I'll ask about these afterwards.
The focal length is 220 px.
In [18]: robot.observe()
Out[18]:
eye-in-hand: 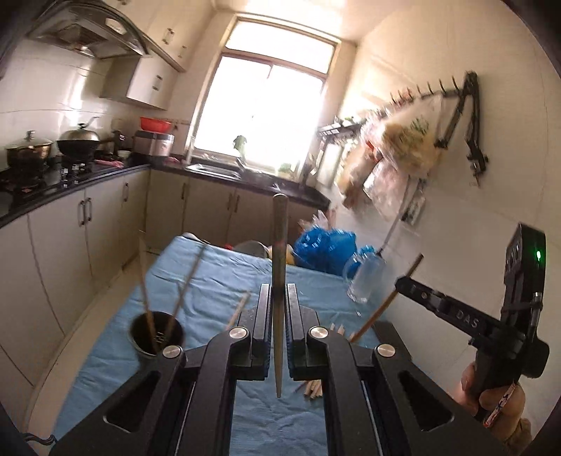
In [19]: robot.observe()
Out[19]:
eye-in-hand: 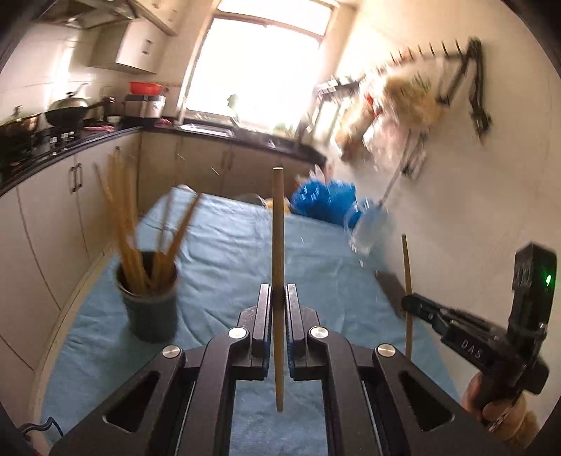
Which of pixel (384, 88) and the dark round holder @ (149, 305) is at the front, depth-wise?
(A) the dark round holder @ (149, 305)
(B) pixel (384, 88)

(A)

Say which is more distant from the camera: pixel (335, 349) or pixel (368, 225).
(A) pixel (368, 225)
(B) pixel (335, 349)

(A)

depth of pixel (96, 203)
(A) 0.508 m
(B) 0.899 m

(B)

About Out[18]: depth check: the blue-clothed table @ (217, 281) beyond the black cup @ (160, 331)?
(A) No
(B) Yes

(B)

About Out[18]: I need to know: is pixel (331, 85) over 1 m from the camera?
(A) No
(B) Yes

(B)

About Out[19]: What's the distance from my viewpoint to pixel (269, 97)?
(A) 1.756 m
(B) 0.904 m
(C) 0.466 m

(A)

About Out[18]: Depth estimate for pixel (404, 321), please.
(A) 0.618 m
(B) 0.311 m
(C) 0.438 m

(A)

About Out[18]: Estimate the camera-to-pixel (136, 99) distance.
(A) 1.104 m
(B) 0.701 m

(A)

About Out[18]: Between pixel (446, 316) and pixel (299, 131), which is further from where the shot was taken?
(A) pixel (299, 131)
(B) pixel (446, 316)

(A)

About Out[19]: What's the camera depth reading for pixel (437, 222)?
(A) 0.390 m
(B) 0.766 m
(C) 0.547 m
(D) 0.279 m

(C)

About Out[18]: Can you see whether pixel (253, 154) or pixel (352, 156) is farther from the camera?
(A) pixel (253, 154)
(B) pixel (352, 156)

(A)

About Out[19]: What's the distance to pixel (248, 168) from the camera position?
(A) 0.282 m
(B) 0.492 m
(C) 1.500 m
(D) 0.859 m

(C)

